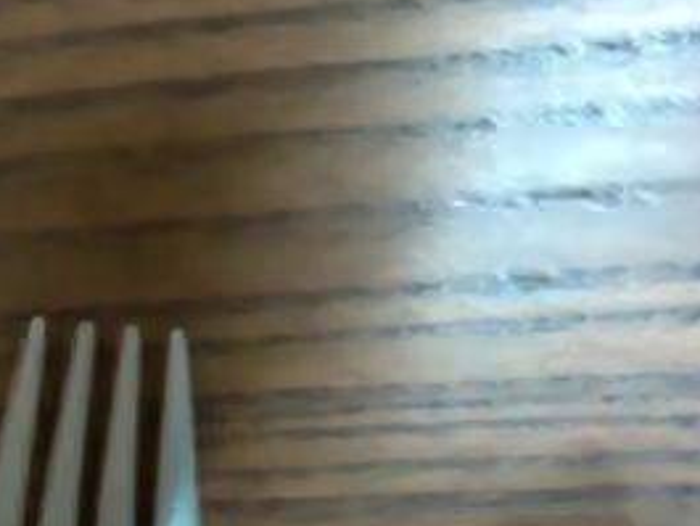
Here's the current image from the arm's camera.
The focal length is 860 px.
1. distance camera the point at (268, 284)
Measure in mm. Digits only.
94
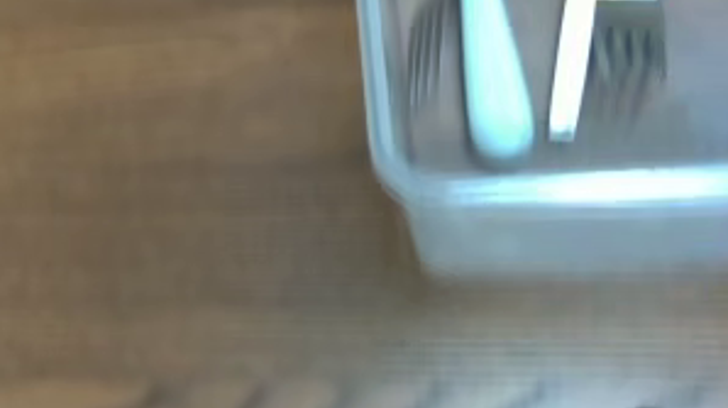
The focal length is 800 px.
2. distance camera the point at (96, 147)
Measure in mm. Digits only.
320
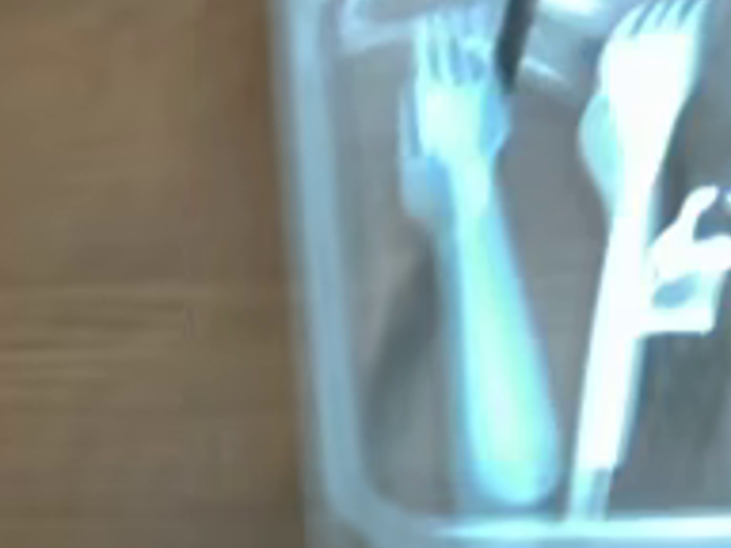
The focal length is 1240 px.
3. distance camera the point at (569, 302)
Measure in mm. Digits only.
354
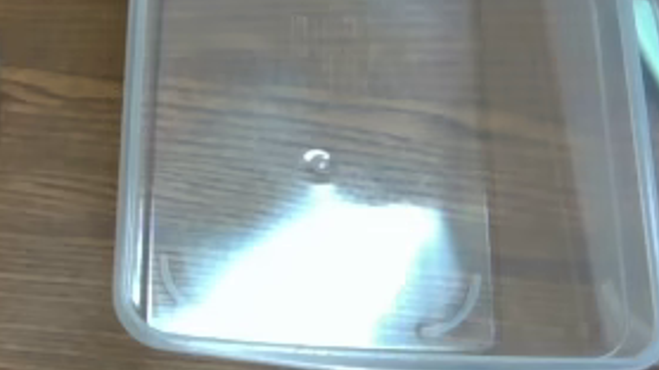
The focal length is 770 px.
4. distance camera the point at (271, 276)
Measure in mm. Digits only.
345
